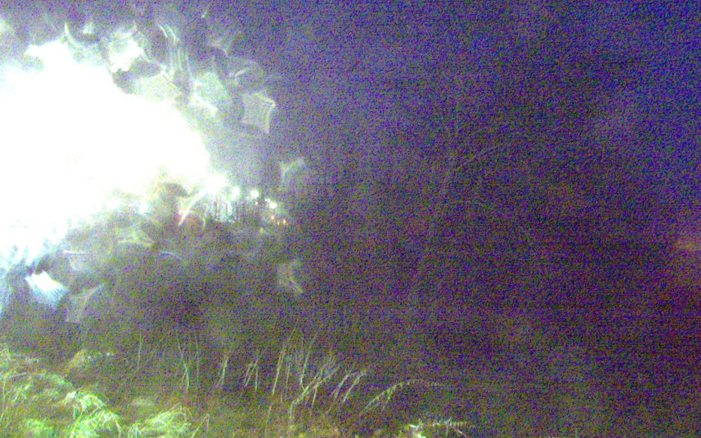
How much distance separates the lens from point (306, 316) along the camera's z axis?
84.1ft

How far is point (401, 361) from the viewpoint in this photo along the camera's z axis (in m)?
24.4

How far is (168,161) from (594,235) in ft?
84.0

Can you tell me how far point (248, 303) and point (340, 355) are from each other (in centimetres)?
889

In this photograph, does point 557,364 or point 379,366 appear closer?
point 379,366

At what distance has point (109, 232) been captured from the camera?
95.4 ft

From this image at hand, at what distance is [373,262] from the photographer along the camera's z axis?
26.0 meters

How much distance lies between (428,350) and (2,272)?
16.2 m

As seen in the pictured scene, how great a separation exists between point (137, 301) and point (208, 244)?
21.1 ft

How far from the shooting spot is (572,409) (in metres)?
22.0

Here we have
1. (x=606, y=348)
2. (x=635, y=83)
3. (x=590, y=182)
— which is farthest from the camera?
(x=606, y=348)

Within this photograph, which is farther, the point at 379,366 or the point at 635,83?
the point at 379,366

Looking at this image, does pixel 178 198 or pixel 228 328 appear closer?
pixel 228 328

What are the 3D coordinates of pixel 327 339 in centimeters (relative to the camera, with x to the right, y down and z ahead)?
(-100, 484, 2614)

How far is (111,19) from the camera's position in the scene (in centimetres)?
186

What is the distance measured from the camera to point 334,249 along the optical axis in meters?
25.3

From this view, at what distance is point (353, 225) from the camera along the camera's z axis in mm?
25308

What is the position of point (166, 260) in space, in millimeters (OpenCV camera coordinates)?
(-9406, 2047, 31224)

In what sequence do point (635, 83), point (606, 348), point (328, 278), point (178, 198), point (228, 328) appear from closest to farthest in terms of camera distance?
point (635, 83) < point (228, 328) < point (328, 278) < point (178, 198) < point (606, 348)

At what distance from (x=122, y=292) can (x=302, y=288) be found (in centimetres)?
950

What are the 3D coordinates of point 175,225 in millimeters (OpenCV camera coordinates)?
(-9001, 299, 31404)

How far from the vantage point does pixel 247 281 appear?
3278 centimetres

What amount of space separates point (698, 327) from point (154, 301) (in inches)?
2430
